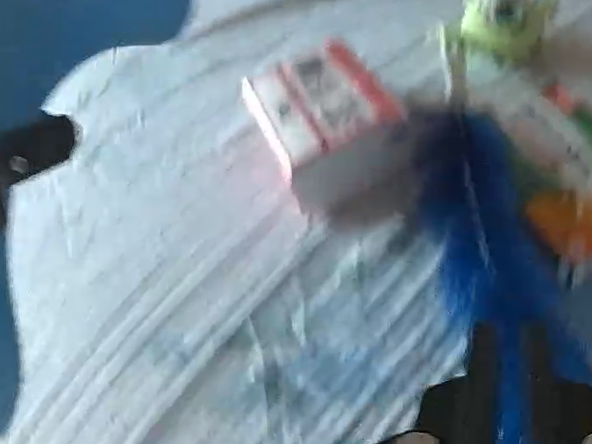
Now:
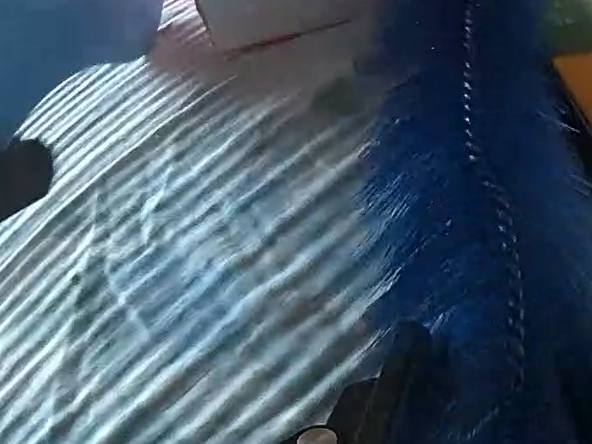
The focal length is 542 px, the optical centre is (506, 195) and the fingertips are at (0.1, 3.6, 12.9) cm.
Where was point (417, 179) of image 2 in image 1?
[464, 285]
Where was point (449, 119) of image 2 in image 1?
[475, 252]
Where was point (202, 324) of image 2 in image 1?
[362, 383]
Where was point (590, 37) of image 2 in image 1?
[541, 189]
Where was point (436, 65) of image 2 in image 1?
[457, 217]
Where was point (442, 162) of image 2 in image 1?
[477, 275]
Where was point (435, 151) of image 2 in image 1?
[471, 270]
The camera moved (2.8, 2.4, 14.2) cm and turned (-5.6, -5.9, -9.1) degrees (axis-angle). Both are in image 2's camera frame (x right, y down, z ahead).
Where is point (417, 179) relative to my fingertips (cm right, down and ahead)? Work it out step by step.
In image 1: (464, 285)
Lens distortion: small
Corrected for the turn = (464, 285) rotated by (5.6, 5.9, 9.1) degrees = (511, 228)
Disparity in x = 511 − 417 = 94 px
Pixels from centre = 511 − 506 = 5 px
Depth = (focal length × move right − pixels from centre × move ahead) / disparity = (542 × 2.8 − 5 × 14.2) / 94 = (1517.6 − 71) / 94 = 1446.6 / 94 = 15.4 cm
Right of the camera = (x − centre x) × depth / focal length = (417 − 506) × 15.4 / 542 = -2.5 cm
Down from the camera = (y − centre y) × depth / focal length = (179 − 195) × 15.4 / 542 = -0.5 cm
From the fingertips = (right, down, depth) − fingertips = (-2.5, -0.5, 15.4) − (0.1, 3.6, 12.9) = (-2.6, -4.1, 2.5) cm
If I closed now, would that point be between the fingertips? no
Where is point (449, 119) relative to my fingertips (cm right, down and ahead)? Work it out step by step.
In image 1: (475, 252)
Lens distortion: small
Corrected for the turn = (475, 252) rotated by (5.6, 5.9, 9.1) degrees = (526, 198)
Disparity in y = 198 − 119 = 79 px
Pixels from centre = 198 − 195 = 3 px
Depth = (focal length × move down − pixels from centre × move ahead) / disparity = (542 × 2.4 − 3 × 14.2) / 79 = (1300.8 − 42.6) / 79 = 1258.2 / 79 = 15.9 cm
Right of the camera = (x − centre x) × depth / focal length = (449 − 506) × 15.9 / 542 = -1.7 cm
Down from the camera = (y − centre y) × depth / focal length = (119 − 195) × 15.9 / 542 = -2.2 cm
From the fingertips = (right, down, depth) − fingertips = (-1.7, -2.2, 15.9) − (0.1, 3.6, 12.9) = (-1.8, -5.8, 3.0) cm
If I closed now, would that point be between the fingertips? no
